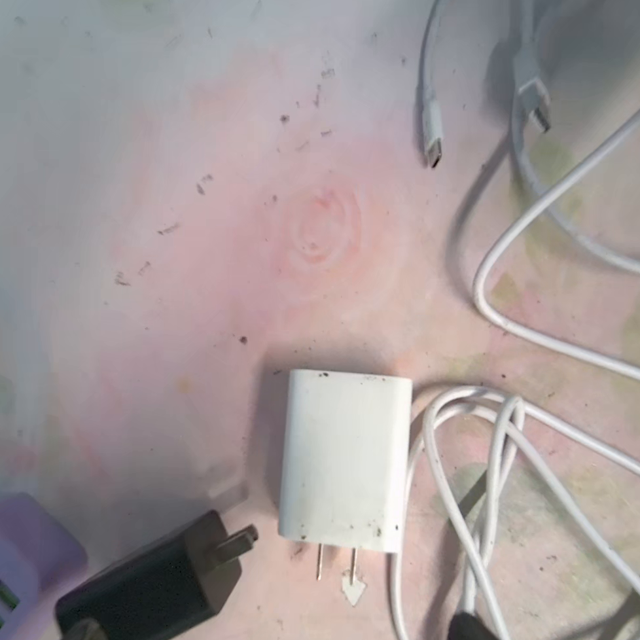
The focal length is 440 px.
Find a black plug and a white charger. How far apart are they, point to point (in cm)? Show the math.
Black plug: at (151, 592), depth ≈ 14.5 cm
White charger: at (343, 461), depth ≈ 15.8 cm
Gap across the image ≈ 7.6 cm
Depth gap = 15.8 - 14.5 = 1.3 cm
Total distance = √(gap across the image² + depth gap²) = √(7.6² + 1.3²) = 7.7 cm
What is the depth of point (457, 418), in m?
0.177
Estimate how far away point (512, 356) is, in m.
0.176
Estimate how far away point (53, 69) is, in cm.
21.0
